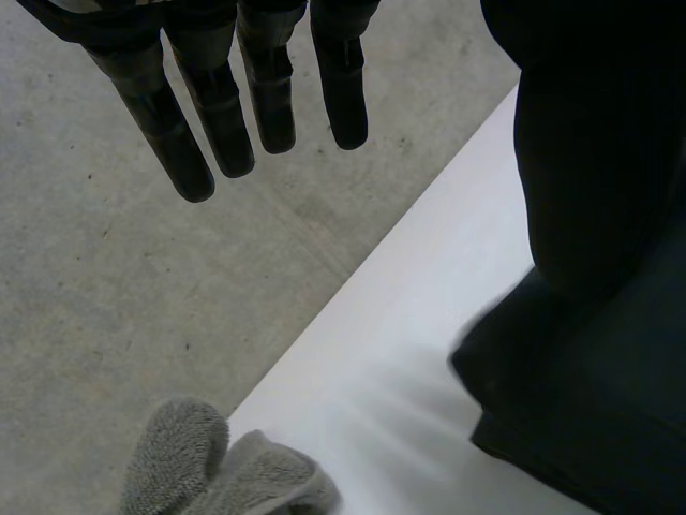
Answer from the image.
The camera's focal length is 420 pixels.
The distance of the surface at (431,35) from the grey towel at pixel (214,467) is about 66.9 centimeters.
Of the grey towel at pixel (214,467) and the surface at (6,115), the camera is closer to the grey towel at pixel (214,467).
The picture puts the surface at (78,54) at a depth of 48.3 centimeters.
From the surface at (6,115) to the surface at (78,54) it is 10.4 centimeters.
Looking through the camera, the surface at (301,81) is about 58.2 centimeters away.
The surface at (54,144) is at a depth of 47.1 centimeters.
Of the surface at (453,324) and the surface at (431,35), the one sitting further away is the surface at (431,35).
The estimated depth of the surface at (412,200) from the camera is 64.2 centimeters.
